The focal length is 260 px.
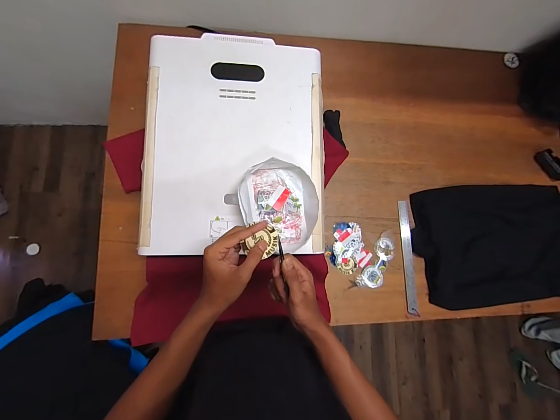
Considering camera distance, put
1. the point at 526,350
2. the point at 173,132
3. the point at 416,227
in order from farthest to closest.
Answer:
the point at 526,350, the point at 416,227, the point at 173,132

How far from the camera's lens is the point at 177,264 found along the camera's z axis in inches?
24.96

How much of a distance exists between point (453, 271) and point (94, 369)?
1060 mm

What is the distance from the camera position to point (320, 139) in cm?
61.8

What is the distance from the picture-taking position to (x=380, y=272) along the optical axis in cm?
75.5

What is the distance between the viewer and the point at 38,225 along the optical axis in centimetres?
137.1

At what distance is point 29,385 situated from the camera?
0.65 m

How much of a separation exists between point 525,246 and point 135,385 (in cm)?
106.5

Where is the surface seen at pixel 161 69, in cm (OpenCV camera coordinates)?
(-26.8, -31.9, 58.6)

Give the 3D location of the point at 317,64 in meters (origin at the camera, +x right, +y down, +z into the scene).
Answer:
(0.091, -0.359, 0.638)

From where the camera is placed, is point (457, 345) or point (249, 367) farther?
point (457, 345)

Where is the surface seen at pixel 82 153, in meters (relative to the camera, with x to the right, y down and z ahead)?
(-1.140, -0.328, 1.495)

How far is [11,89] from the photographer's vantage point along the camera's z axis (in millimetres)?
1427

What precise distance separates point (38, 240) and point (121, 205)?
1094mm

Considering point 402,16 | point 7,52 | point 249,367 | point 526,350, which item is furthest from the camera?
point 526,350

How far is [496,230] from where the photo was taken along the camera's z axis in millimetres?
795

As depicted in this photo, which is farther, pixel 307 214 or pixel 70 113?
pixel 70 113

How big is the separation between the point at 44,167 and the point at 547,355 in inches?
127.46

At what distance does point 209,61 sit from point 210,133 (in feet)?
0.57

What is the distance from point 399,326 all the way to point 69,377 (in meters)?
1.54

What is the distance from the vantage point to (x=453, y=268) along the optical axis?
29.69 inches

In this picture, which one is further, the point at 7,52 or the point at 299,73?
the point at 7,52

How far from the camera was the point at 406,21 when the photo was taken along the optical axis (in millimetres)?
888
